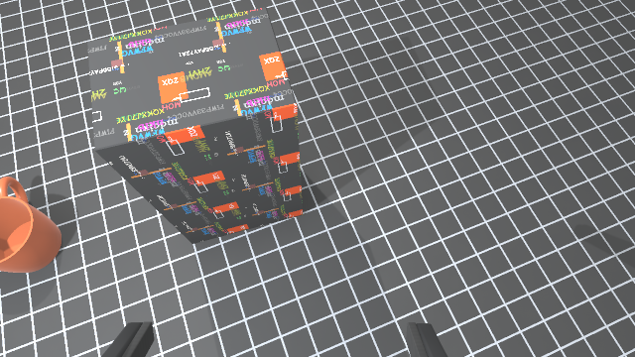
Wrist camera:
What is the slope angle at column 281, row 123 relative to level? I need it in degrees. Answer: 90
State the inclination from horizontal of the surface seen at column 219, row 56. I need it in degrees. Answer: 0
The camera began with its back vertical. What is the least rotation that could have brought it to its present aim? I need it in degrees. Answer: 66
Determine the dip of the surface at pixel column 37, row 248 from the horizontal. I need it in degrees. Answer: 87
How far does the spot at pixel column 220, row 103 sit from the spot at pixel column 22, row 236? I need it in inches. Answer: 14
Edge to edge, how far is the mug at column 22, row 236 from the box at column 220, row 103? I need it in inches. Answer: 6
